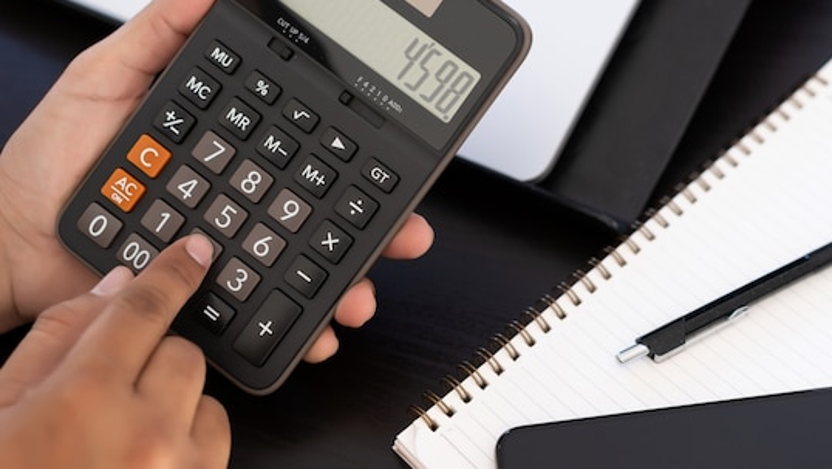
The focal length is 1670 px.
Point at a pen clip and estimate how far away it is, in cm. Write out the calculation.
Position in the image: (705, 333)
Endpoints: (656, 361), (749, 308)
Span in pixels = sqrt((749 - 656)^2 + (361 - 308)^2) = 107 px
Physical span ≈ 3.9 cm
Distance = focal length * physical span / span in pixels = 1670 * 3.9 / 107 = 60.9 cm
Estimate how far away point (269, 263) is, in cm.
60.1
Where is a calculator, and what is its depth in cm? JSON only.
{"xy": [300, 126], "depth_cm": 61.1}
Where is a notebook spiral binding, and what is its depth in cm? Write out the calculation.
Position in the image: (599, 263)
Endpoints: (419, 418), (821, 78)
Span in pixels = sqrt((821 - 419)^2 + (418 - 78)^2) = 527 px
Physical span ≈ 19.6 cm
Distance = focal length * physical span / span in pixels = 1670 * 19.6 / 527 = 62.1 cm
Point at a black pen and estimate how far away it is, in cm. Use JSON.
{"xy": [756, 290], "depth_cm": 60.6}
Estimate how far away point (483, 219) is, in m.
0.668
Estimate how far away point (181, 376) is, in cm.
57.3
